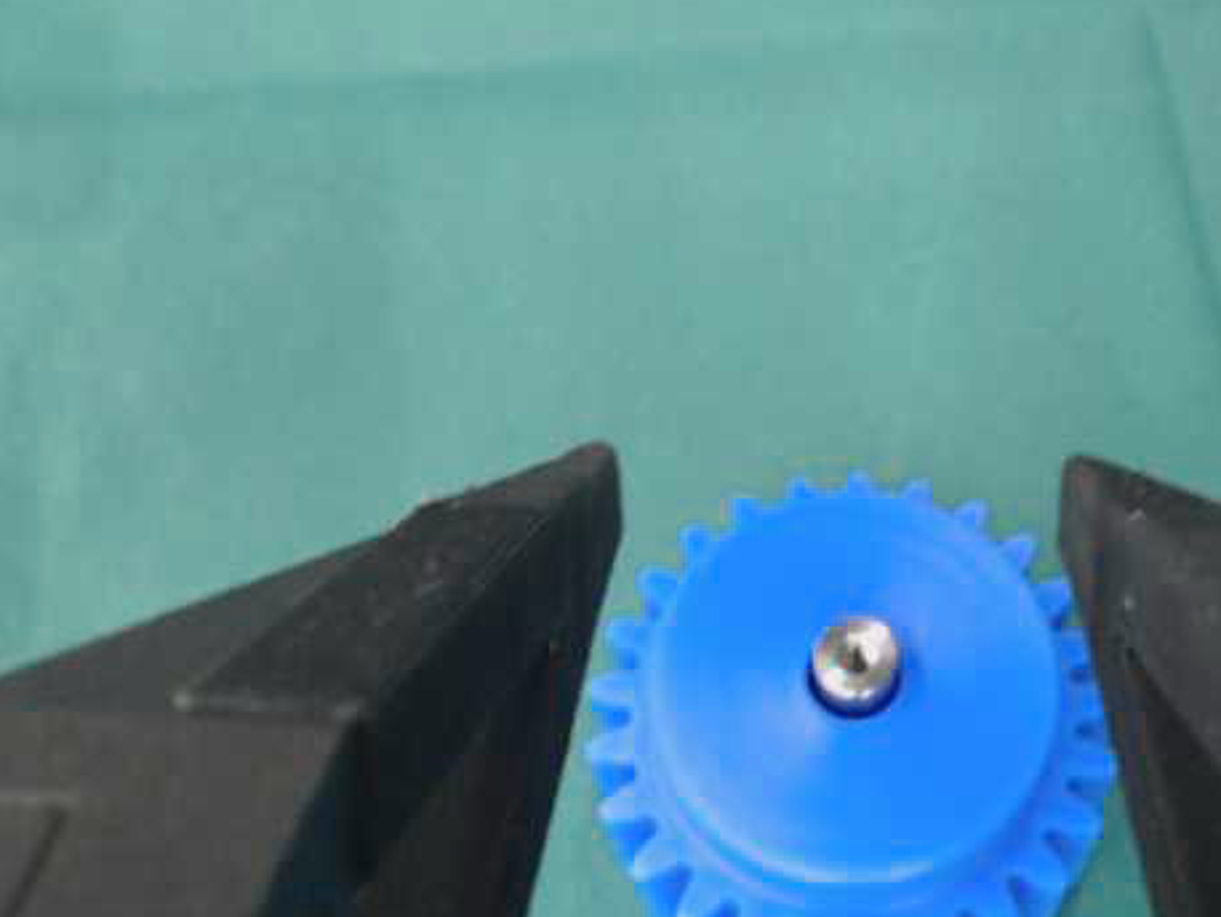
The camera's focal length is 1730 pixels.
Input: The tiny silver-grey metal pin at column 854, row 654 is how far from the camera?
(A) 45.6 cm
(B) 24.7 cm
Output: (B) 24.7 cm
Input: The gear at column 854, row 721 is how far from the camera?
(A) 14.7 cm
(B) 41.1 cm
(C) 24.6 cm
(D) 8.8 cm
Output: (C) 24.6 cm
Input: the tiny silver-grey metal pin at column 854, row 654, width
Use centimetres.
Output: 1.2 cm.
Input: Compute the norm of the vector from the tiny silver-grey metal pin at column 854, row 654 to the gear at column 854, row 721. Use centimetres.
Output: 0.9 cm.
